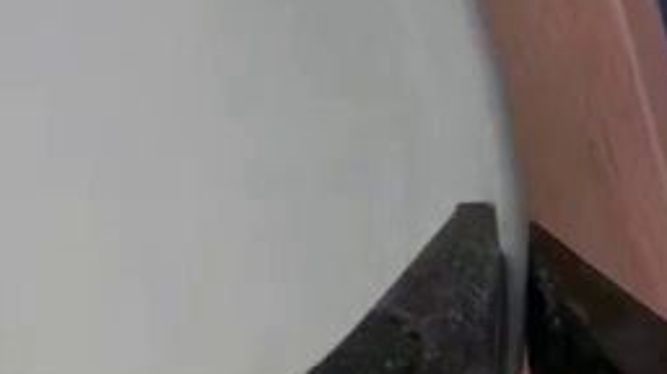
### Find the depth of the spot at pixel (x=515, y=305). Answer in millimetres. Just the number.
89

### in the picture how much farther away the spot at pixel (x=266, y=206) is than the spot at pixel (x=647, y=185)
Answer in millimetres. Just the number.
32

### Compute the depth of the spot at pixel (x=598, y=159) in camera coordinates. Answer in millimetres. Just the number.
107

